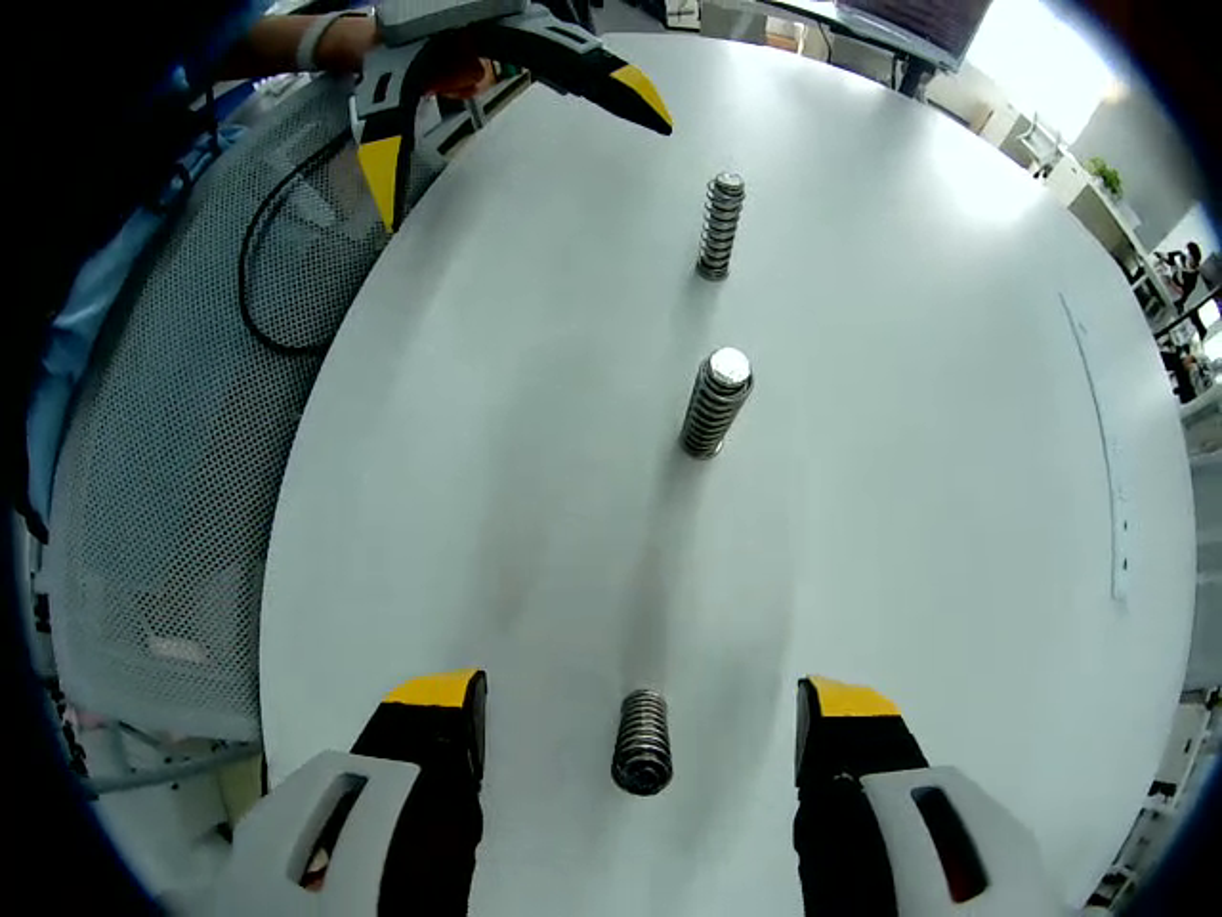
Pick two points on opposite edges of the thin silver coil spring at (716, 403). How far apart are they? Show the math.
Actual span ≈ 1.4 cm
Edges: (693, 392), (736, 413)
Span in pixels = √((736 - 693)² + (413 - 392)²) = 48 px
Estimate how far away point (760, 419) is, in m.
0.16
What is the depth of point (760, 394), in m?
0.16
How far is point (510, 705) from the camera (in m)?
0.14
